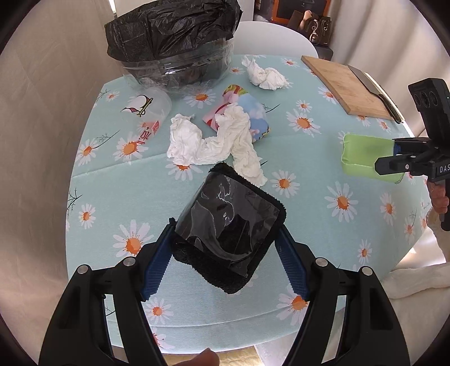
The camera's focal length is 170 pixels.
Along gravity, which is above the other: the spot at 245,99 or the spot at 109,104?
the spot at 245,99
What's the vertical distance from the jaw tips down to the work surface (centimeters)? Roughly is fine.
8 centimetres
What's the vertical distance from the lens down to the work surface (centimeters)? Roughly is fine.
21 centimetres
